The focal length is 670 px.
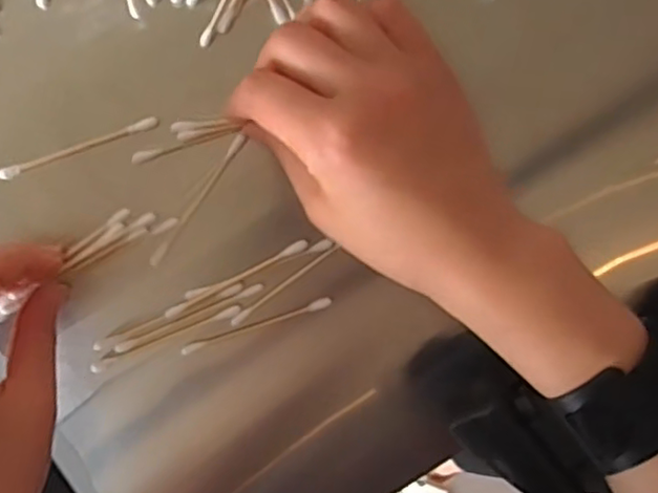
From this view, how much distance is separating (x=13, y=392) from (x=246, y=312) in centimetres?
10.2

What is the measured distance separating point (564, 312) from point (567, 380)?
26mm

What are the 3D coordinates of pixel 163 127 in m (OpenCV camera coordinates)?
(-0.075, -0.054, 0.306)

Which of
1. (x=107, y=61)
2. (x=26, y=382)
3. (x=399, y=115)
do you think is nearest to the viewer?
(x=399, y=115)

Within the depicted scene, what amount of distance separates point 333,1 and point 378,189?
0.079m

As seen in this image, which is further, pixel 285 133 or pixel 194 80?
pixel 194 80

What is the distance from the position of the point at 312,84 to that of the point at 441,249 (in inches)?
3.10

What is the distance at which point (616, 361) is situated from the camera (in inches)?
9.55

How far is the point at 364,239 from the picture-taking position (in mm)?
260

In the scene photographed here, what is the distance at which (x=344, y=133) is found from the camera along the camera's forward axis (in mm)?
235

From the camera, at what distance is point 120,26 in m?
0.306

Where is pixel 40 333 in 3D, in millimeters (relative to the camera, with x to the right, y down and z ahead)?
(-122, 37, 289)

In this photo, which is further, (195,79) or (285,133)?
(195,79)

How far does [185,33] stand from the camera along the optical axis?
1.001ft

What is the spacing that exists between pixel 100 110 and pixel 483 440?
222 millimetres

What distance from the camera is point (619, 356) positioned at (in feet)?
0.797

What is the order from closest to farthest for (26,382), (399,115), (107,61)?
1. (399,115)
2. (26,382)
3. (107,61)

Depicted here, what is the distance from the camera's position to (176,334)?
0.315m

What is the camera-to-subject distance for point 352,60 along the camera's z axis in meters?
0.252

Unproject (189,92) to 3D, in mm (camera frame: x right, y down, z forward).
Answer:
(-63, -70, 306)

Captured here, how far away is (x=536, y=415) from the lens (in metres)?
0.275

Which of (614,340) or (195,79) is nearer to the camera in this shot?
(614,340)

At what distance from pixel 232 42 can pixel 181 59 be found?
24mm
